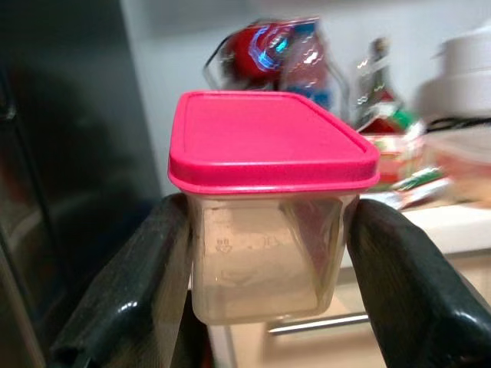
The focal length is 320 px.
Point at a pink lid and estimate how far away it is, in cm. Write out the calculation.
Pixel: (244, 142)
Edges: (171, 142), (369, 142)
Span in the image = 369 - 171 = 198 px
Real span: about 6.1 cm
Depth = focal length * real span / span in the image = 320 * 6.1 / 198 = 9.9 cm
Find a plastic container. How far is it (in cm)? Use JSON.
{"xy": [271, 172], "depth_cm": 8.3}
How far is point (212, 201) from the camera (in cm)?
8.7
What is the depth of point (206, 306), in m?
0.12
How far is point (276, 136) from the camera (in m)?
0.11
